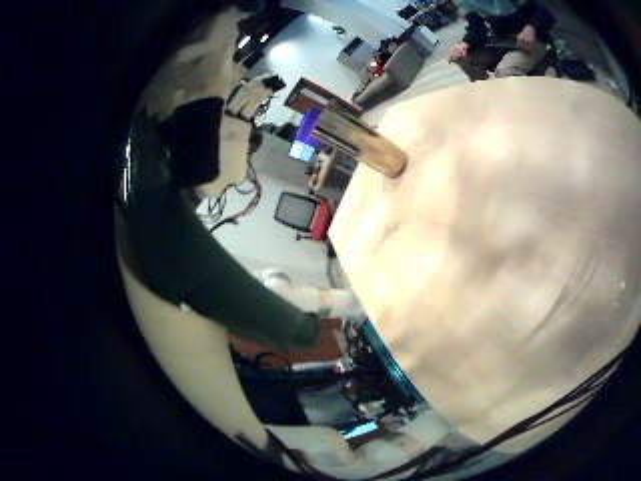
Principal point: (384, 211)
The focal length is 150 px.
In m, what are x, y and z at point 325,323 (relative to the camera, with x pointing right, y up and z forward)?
(-0.650, -1.217, 1.327)

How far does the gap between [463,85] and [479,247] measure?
0.487 metres

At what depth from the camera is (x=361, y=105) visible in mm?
3183

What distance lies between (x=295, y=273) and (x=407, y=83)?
132.10 inches

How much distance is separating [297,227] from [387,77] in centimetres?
284.3

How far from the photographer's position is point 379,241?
1.428 feet

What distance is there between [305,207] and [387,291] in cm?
185.0

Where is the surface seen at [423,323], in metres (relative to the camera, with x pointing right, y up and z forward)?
(0.077, -0.223, 0.251)

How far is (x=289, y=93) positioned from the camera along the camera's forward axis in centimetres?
251.3

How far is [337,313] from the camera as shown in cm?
40.1

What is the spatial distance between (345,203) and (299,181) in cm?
197.3

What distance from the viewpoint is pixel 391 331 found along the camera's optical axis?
0.972ft

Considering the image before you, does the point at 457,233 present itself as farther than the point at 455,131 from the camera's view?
No

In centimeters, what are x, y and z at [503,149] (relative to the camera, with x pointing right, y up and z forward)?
(23.2, 12.2, 23.2)

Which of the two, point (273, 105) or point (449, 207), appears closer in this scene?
point (449, 207)

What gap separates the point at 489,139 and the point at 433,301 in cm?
35.3

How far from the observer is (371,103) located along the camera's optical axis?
9.882ft

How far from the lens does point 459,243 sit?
25.8cm

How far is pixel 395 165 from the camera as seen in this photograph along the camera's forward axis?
43.0cm

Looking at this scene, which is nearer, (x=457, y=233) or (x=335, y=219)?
(x=457, y=233)

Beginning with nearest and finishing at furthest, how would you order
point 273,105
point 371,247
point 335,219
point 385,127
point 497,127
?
point 497,127, point 371,247, point 385,127, point 335,219, point 273,105

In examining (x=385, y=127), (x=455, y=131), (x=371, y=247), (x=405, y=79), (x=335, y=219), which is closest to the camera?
(x=455, y=131)

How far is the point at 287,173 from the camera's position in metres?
2.068
